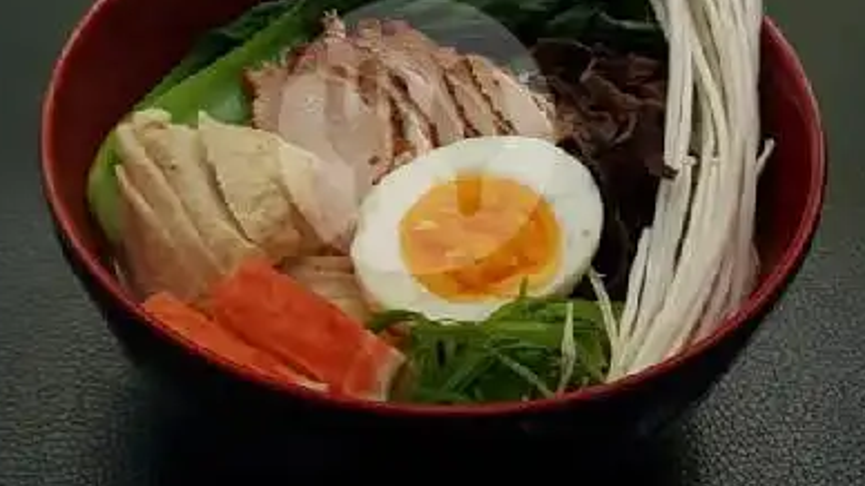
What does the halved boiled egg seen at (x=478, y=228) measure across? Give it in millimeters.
38
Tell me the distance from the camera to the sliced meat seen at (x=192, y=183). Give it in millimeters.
575
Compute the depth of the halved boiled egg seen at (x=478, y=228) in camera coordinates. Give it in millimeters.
583
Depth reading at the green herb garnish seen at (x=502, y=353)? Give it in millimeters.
539
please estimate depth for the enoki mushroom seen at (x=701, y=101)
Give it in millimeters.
575
